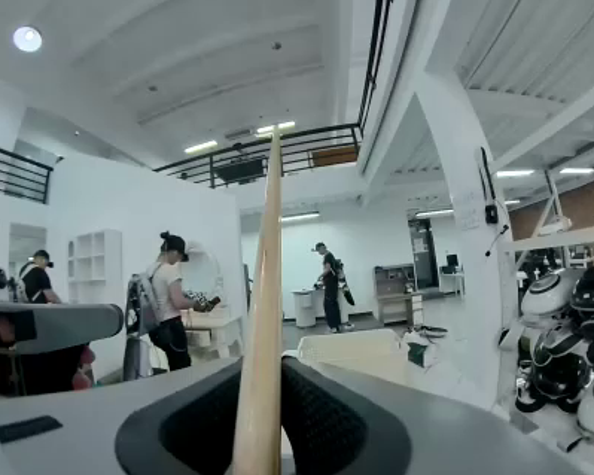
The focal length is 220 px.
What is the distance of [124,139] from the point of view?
535.9 cm

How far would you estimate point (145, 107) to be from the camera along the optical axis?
5.11m

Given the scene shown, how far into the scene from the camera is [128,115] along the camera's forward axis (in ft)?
17.12

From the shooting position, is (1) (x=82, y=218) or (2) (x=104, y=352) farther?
(1) (x=82, y=218)

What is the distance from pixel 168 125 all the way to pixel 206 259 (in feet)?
20.23

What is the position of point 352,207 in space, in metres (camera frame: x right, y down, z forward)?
(1.254, -0.674, 5.041)

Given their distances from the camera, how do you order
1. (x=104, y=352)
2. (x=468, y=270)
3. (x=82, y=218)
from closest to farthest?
(x=468, y=270), (x=104, y=352), (x=82, y=218)

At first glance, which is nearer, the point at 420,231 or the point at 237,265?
the point at 237,265

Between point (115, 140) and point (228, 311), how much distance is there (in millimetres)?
6591

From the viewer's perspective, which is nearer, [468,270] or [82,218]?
[468,270]

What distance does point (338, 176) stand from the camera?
385.1 cm

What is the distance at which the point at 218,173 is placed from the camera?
4240 mm

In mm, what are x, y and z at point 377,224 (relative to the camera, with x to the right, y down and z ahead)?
(1820, -305, 4978)

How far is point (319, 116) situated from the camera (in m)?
6.90

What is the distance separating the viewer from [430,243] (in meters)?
6.20

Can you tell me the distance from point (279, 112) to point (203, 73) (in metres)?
2.64

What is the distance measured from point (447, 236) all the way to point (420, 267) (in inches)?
48.06

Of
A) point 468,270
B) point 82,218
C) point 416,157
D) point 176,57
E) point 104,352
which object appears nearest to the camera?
point 468,270

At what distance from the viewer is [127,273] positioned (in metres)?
2.33

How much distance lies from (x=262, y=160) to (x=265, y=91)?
3056mm

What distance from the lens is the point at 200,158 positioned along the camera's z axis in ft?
13.92

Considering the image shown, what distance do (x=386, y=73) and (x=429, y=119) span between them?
0.67 meters

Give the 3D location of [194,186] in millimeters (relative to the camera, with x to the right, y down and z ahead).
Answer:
(-1179, -596, 2390)
